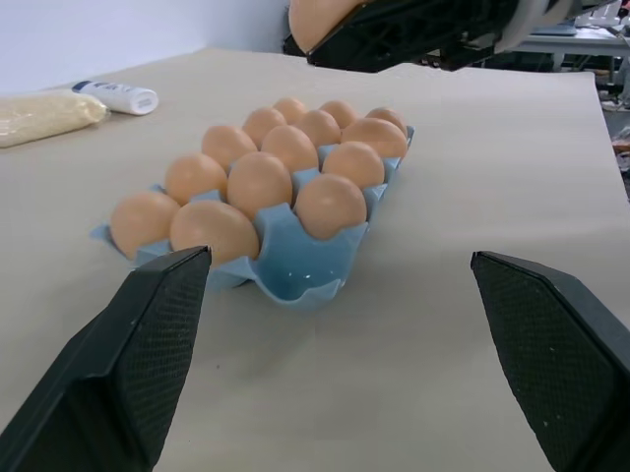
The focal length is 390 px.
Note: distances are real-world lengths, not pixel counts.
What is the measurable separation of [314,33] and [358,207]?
0.248ft

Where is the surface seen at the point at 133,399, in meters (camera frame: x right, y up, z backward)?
(-0.029, -0.026, -0.061)

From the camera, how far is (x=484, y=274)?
0.10m

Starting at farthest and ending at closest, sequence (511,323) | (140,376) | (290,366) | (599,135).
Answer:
(599,135) → (290,366) → (511,323) → (140,376)

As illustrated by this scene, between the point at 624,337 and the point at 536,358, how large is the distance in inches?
0.67

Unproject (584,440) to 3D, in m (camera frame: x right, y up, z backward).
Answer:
(0.043, -0.032, -0.061)

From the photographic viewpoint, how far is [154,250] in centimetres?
16.9

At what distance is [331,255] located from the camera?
171 mm

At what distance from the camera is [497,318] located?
0.300 feet

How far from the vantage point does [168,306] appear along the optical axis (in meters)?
0.07

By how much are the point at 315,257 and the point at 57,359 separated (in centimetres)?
12.3

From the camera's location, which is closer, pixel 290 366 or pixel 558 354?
pixel 558 354

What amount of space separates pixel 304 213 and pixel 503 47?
0.11 metres

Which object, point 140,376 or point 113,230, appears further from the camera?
point 113,230

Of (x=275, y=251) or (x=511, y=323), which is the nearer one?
(x=511, y=323)

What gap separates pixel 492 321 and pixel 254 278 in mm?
86

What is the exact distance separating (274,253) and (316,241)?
0.02 metres

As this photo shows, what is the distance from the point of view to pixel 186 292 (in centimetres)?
8.4

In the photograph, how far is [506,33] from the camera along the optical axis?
0.16 meters

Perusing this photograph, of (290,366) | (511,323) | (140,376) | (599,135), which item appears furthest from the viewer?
(599,135)

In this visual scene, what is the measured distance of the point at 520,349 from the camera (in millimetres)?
80

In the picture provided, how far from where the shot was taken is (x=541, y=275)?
2.93 inches

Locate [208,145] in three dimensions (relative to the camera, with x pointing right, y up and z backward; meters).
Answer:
(-0.064, 0.056, -0.234)
